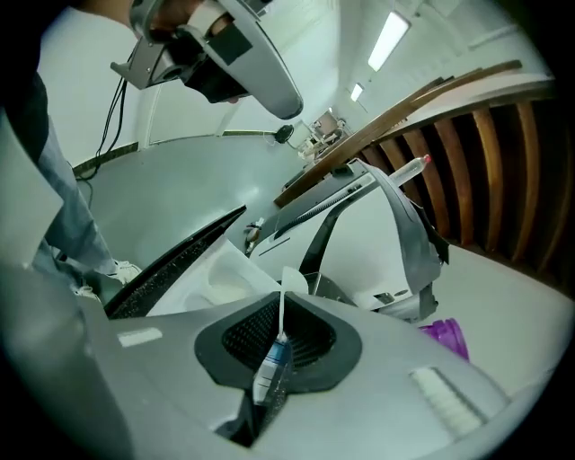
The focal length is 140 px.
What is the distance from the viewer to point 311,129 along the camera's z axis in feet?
11.144

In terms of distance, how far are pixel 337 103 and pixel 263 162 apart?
367.0cm

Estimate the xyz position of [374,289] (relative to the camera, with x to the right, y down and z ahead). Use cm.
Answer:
(28.5, 20.7, 36.8)

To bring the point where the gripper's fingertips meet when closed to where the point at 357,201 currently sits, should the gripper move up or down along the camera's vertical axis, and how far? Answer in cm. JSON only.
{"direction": "up", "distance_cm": 13.7}

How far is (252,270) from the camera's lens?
177 millimetres

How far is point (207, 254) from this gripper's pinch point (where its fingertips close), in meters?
0.097

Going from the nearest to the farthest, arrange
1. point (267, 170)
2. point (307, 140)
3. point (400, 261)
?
point (400, 261), point (267, 170), point (307, 140)

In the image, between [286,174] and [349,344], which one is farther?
[286,174]

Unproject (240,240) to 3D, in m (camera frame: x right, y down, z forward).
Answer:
(-0.385, 0.129, 1.131)

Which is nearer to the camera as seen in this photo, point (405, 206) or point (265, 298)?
point (265, 298)

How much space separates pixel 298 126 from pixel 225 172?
10.477 feet

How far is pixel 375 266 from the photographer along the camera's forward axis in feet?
1.115

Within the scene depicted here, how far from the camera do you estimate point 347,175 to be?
58.1 centimetres

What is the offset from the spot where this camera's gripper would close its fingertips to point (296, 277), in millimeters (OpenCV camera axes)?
(19, -1, 24)

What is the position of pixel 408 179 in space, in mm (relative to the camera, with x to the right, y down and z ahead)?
(554, -208, 472)

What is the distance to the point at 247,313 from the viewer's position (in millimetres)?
70

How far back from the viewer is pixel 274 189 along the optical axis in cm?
188.6

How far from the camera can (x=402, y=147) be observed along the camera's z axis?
2.857ft

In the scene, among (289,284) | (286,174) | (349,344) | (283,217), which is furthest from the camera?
(286,174)

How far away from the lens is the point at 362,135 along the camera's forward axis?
101.4cm

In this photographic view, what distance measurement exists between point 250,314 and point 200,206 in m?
1.222

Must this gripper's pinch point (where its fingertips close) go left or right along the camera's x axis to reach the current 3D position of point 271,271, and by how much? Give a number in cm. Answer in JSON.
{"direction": "left", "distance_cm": 5.2}

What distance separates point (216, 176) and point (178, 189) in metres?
0.441

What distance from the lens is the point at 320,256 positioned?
45.5 centimetres

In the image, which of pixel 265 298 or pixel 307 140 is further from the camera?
pixel 307 140

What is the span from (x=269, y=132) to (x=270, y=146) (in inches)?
20.17

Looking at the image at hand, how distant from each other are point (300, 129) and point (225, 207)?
3562 millimetres
